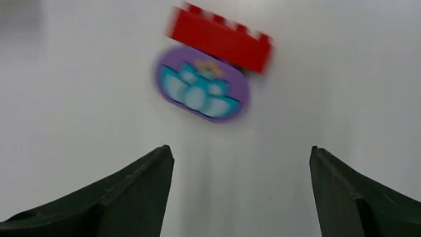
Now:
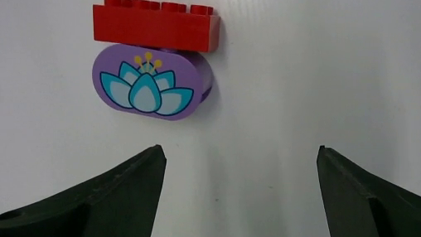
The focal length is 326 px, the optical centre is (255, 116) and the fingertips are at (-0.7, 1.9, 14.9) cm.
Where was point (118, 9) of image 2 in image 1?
[194, 16]
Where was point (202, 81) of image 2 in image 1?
[246, 96]
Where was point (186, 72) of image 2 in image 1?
[237, 85]
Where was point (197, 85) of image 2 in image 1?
[243, 98]
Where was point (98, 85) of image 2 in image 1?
[154, 74]
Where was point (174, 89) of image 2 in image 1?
[222, 96]
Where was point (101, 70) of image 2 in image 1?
[162, 63]
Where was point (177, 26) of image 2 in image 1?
[241, 44]
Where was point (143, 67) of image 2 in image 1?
[200, 70]
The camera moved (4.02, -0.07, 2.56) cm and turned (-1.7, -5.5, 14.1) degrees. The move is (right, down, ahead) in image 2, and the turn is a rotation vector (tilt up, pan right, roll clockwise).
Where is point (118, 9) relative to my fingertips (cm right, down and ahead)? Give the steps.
Match in image 1: (194, 16)
Lens distortion: small
Corrected for the turn = (194, 16) rotated by (1.7, 5.5, -14.1) degrees = (202, 21)
Shift in x = 202 - 118 = 84 px
Pixels from centre = 202 - 255 = -53 px
Depth = (focal length * move right - pixels from centre * move ahead) / shift = (326 * 4.02 - (-53) * 2.56) / 84 = (1310.52 - (-135.68)) / 84 = 1446.2 / 84 = 17.2 cm
Right of the camera = (x - centre x) * depth / focal length = (118 - 255) * 17.2 / 326 = -7.2 cm
Down from the camera = (y - centre y) * depth / focal length = (9 - 116) * 17.2 / 326 = -5.6 cm
Offset = (right, down, depth) - fingertips = (-7.2, -5.6, 17.2) - (-0.7, 1.9, 14.9) = (-6.5, -7.5, 2.3) cm
Between the fingers? no
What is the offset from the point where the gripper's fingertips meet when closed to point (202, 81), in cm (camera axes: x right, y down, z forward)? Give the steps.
Match in image 1: (246, 96)
Lens distortion: small
Corrected for the turn = (246, 96) rotated by (1.7, 5.5, -14.1) degrees = (271, 85)
Shift in x = 271 - 202 = 69 px
Pixels from centre = 271 - 255 = 16 px
Depth = (focal length * move right - pixels from centre * move ahead) / shift = (326 * 4.02 - 16 * 2.56) / 69 = (1310.52 - 40.96) / 69 = 1269.56 / 69 = 18.4 cm
Right of the camera = (x - centre x) * depth / focal length = (202 - 255) * 18.4 / 326 = -3.0 cm
Down from the camera = (y - centre y) * depth / focal length = (81 - 116) * 18.4 / 326 = -2.0 cm
Offset = (right, down, depth) - fingertips = (-3.0, -2.0, 18.4) - (-0.7, 1.9, 14.9) = (-2.3, -3.9, 3.5) cm
Between the fingers? no
